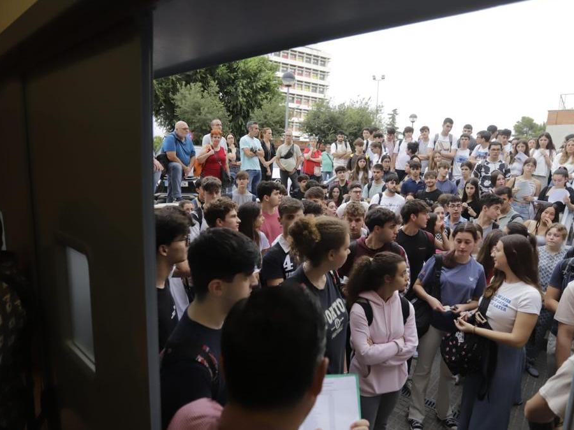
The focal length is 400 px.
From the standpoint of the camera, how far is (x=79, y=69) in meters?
1.23

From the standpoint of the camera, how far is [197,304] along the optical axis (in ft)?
5.18

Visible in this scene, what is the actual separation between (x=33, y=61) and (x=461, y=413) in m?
3.18

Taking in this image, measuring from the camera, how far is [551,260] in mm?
3809

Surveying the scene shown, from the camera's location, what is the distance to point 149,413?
1.06 meters

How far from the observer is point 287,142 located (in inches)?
372

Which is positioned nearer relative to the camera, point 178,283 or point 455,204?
point 178,283

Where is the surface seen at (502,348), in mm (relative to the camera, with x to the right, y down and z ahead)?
(1448, 894, 2556)

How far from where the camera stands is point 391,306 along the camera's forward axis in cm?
255

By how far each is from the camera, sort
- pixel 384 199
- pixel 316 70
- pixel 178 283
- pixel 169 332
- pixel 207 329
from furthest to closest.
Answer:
pixel 316 70 → pixel 384 199 → pixel 178 283 → pixel 169 332 → pixel 207 329

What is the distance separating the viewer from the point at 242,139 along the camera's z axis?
8705 mm

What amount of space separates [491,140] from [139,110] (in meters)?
9.28

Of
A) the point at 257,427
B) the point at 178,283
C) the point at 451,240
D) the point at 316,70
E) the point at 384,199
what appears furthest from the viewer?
the point at 316,70

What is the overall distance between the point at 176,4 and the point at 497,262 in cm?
249

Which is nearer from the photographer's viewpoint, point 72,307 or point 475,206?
point 72,307

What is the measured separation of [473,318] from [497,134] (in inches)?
299

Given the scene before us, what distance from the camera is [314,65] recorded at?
72.2m

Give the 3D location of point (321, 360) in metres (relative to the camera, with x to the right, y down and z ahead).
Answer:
(0.09, 0.39, 1.05)

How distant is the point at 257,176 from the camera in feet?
29.0

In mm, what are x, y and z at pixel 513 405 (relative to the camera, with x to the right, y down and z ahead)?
(2092, 1758, 3507)

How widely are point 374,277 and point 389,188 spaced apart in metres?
3.87

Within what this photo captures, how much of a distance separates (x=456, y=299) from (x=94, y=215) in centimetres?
291

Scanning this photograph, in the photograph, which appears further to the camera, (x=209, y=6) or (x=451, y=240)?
(x=451, y=240)
